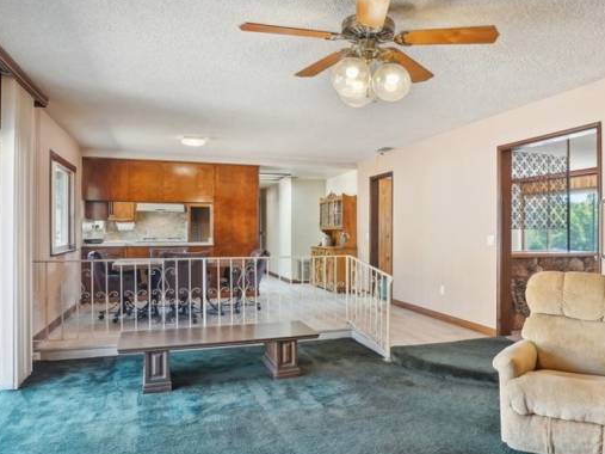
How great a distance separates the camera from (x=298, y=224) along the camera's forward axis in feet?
35.1

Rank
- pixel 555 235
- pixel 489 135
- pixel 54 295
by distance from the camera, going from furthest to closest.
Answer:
pixel 555 235 → pixel 54 295 → pixel 489 135

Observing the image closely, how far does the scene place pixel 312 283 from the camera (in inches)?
371

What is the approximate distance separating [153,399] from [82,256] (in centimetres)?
474

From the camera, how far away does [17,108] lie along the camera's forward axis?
4.16 meters

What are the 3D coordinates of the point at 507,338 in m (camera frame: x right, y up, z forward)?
(2.24, -1.22, 4.81)

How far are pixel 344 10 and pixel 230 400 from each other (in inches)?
115

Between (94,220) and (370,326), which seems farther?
(94,220)

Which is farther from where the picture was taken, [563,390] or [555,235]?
[555,235]

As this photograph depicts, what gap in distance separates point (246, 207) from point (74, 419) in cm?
558

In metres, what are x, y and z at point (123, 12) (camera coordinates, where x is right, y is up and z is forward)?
(-1.04, 1.27, 2.91)

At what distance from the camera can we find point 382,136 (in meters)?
6.33

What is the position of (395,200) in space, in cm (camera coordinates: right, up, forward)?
(150, 43, 727)

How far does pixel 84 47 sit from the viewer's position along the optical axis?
349 centimetres

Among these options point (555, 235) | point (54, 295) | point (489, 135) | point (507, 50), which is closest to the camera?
point (507, 50)

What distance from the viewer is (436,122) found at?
5415 mm

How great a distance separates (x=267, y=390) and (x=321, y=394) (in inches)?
18.8

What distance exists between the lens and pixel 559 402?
2.49m

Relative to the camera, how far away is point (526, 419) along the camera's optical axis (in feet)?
8.55

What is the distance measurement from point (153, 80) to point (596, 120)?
12.6 ft

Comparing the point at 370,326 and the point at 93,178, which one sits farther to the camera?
the point at 93,178

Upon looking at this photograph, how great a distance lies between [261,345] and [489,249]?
9.35 ft

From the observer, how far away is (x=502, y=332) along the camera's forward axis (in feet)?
16.0
